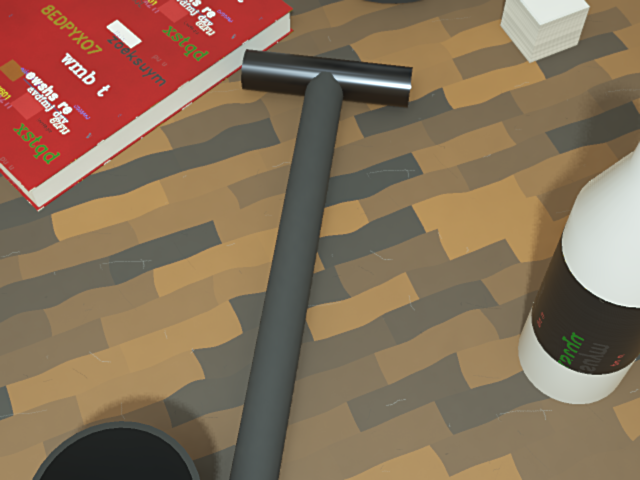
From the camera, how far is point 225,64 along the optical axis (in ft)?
2.094

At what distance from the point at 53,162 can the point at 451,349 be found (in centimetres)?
26.5

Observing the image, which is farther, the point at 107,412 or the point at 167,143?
the point at 167,143

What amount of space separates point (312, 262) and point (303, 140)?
0.084 metres

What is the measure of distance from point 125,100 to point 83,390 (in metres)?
0.190

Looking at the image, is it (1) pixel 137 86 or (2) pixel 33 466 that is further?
(1) pixel 137 86

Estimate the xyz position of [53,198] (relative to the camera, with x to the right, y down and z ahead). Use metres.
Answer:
(-0.166, -0.026, 0.595)

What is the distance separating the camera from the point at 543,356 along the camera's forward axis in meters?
0.503

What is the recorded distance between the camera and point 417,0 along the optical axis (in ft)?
2.228

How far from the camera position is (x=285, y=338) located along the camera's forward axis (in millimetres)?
519

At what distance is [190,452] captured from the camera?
1.675 feet

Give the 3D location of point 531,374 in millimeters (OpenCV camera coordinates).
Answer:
(117, 74, 527)

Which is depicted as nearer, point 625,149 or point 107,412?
point 107,412

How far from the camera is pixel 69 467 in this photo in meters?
0.424

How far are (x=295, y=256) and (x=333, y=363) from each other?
2.53 inches

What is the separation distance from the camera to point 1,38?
637 millimetres

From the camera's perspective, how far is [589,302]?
0.437m
